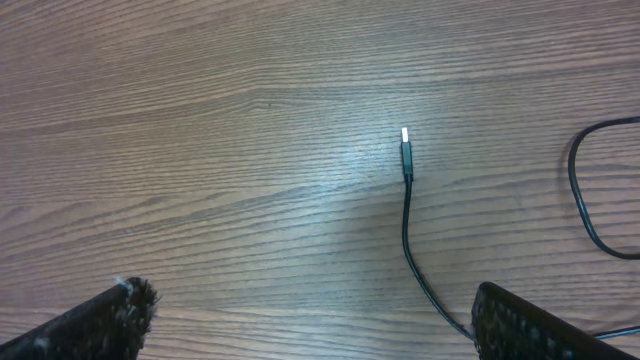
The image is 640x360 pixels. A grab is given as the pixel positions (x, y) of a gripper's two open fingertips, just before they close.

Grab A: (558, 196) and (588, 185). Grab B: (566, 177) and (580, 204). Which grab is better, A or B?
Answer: A

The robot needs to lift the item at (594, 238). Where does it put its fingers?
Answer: [[560, 210], [595, 200]]

